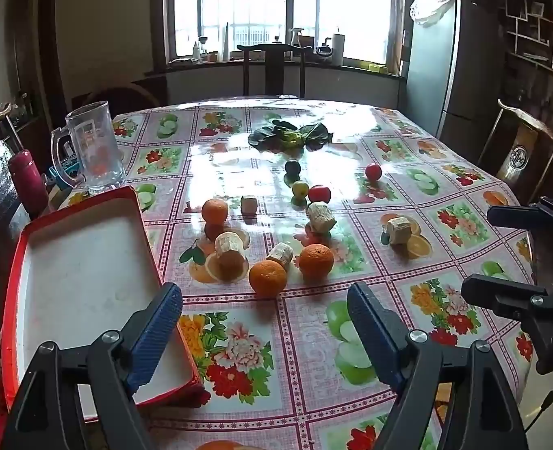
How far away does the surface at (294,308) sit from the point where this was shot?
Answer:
The camera is 9.1 in from the surface at (294,308).
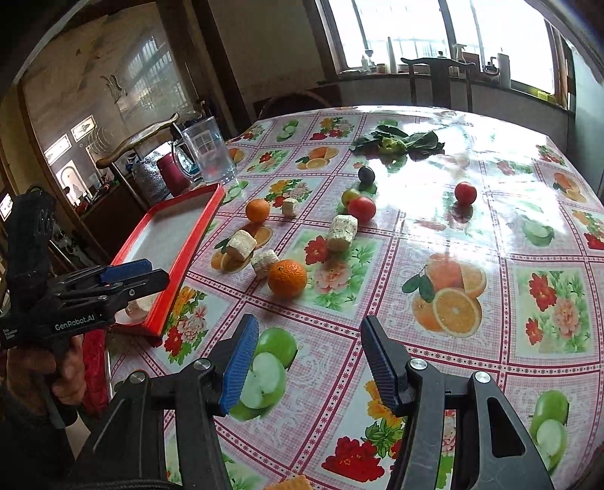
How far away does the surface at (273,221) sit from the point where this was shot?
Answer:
The camera is 12.4 in from the surface at (273,221).
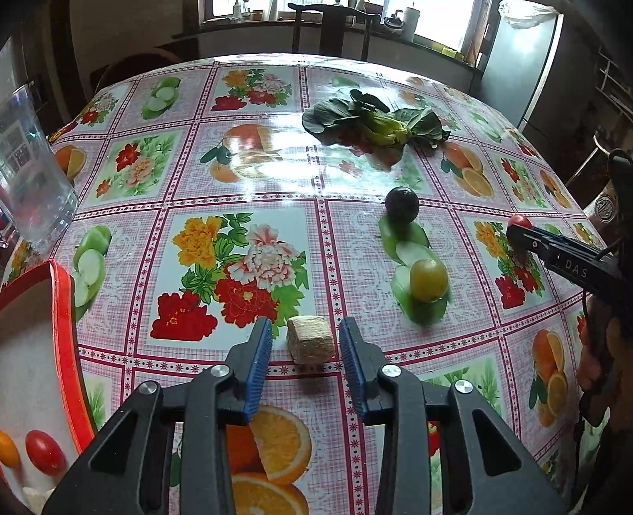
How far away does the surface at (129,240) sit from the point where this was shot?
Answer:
The camera is 5.7 in from the surface at (129,240).
